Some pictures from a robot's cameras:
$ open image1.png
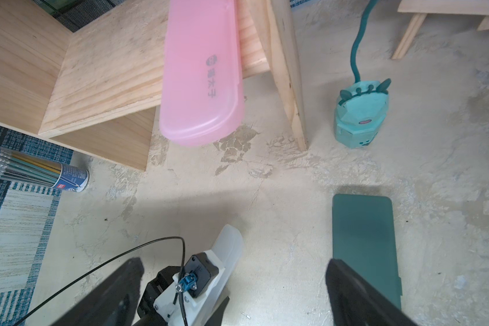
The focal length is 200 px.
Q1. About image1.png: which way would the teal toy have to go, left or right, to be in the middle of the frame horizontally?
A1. left

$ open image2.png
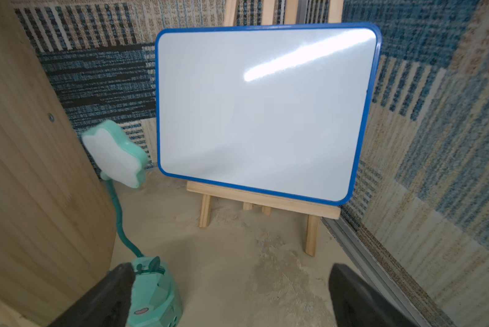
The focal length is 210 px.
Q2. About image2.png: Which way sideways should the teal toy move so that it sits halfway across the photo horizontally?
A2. right

